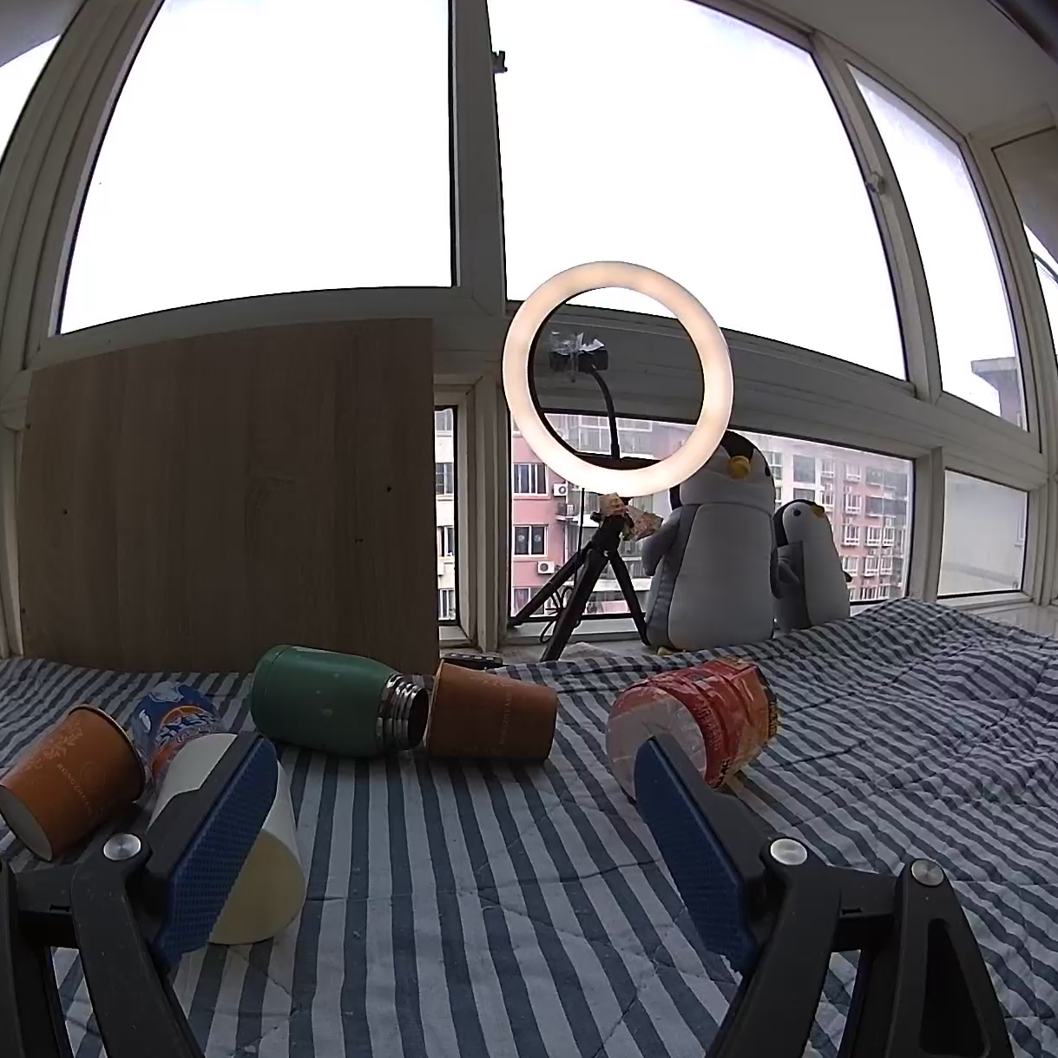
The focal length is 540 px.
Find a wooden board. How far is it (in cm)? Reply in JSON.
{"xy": [221, 496], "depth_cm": 56.0}
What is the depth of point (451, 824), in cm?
30.1
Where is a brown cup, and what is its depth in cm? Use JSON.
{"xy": [82, 773], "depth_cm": 24.1}
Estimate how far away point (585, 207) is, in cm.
61.9
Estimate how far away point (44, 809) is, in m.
0.21
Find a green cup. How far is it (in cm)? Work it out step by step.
Pixel: (312, 699)
Opposite edges: (330, 752), (347, 654)
Size in pixels = √((347 - 330)² + (752 - 654)²) = 99 px
True size ≈ 7.3 cm
Distance from the camera = focal length · true size / size in pixels = 540 · 7.3 / 99 = 39.8 cm
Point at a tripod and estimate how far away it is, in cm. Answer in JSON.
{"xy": [602, 550], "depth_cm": 59.9}
